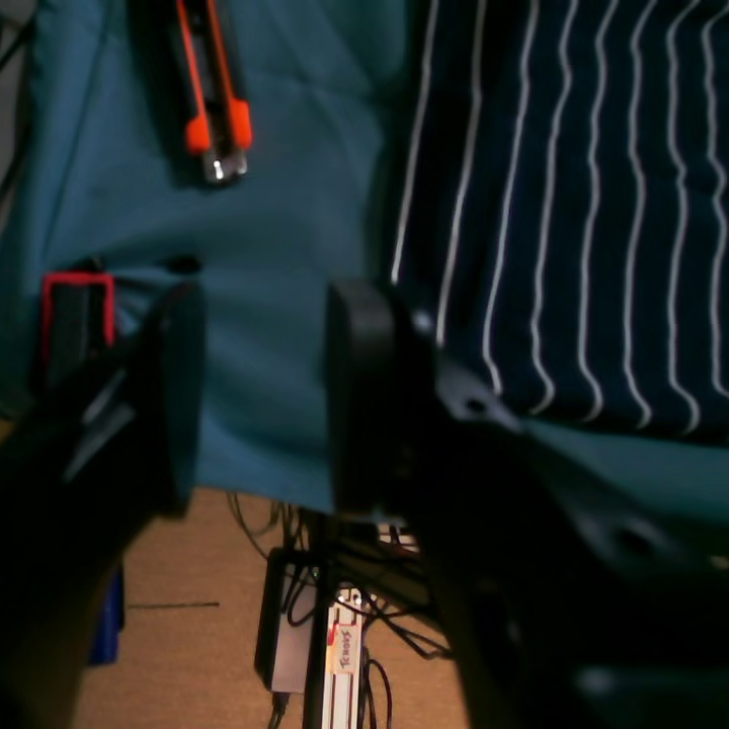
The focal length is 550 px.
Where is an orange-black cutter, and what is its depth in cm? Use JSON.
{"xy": [217, 125], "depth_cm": 25.5}
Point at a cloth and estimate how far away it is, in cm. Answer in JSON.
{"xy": [658, 249], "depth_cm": 29.5}
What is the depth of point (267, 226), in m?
0.258
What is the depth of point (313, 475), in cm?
24.4
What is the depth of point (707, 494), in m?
0.283
